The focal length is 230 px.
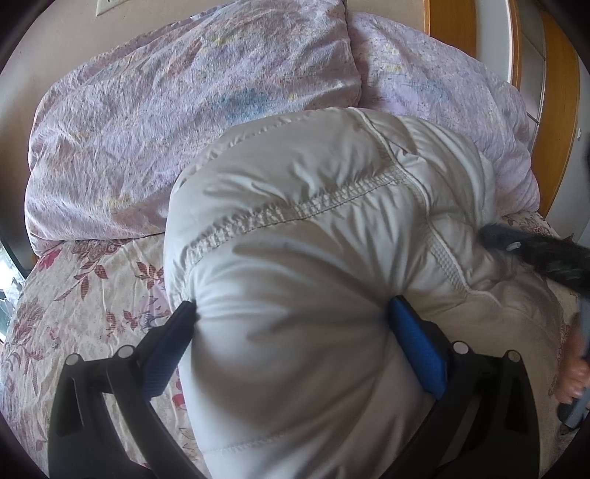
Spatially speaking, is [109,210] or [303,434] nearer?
[303,434]

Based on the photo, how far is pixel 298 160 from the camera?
113mm

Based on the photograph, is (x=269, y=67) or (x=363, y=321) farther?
(x=269, y=67)

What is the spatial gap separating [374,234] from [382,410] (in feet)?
0.271

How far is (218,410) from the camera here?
0.228 feet

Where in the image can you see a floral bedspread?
[85,295]

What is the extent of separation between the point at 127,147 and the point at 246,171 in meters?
0.226

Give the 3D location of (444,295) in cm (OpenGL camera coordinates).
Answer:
(8.5, -3.1, -10.4)

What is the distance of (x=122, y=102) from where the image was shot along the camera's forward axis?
0.635ft

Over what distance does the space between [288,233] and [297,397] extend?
70 millimetres

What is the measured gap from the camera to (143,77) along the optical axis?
0.601 feet

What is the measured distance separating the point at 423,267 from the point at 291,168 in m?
0.088

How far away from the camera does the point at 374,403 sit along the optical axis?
2.90 inches

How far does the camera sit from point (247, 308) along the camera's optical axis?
87mm

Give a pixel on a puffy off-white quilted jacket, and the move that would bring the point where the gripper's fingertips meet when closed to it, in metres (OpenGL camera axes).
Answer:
(313, 236), offset (0.009, 0.037, 0.029)

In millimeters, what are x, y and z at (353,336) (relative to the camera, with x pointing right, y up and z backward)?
(26, -42, -91)

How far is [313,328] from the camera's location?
0.284ft

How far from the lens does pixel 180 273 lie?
0.108m

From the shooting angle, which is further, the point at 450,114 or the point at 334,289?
the point at 450,114
